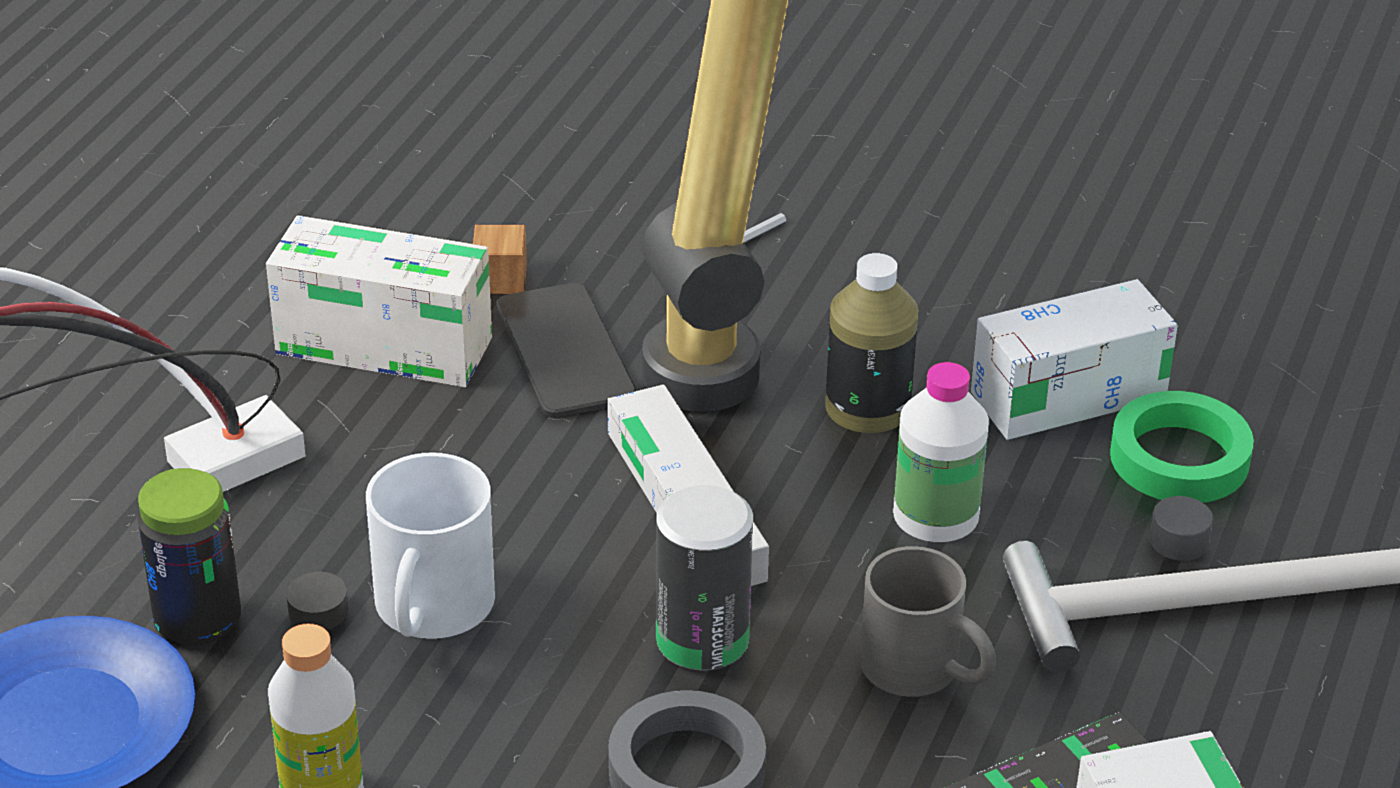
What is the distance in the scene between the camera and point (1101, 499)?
207.0cm

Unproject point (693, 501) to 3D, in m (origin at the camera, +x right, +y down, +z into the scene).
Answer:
(-0.004, 0.074, 1.877)

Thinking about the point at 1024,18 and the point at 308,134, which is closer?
the point at 308,134

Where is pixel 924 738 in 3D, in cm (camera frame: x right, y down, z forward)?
(15.4, 23.6, 187.3)

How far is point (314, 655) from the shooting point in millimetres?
1729

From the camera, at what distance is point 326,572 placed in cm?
196.7

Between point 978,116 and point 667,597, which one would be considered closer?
point 667,597

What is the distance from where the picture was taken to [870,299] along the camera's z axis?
6.783 ft

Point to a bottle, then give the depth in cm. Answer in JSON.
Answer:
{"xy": [314, 715], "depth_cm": 174.5}

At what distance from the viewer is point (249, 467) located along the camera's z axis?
206.4cm

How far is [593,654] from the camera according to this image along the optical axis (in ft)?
6.341

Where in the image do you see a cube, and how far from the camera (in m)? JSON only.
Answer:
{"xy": [504, 256], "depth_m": 2.236}

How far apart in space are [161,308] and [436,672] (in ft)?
1.610

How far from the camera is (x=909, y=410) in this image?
1991mm

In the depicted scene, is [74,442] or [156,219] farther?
[156,219]

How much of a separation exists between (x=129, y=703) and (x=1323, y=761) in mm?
818

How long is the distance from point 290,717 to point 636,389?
514 mm

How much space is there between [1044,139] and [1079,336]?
39.4 cm

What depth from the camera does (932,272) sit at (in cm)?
229.3
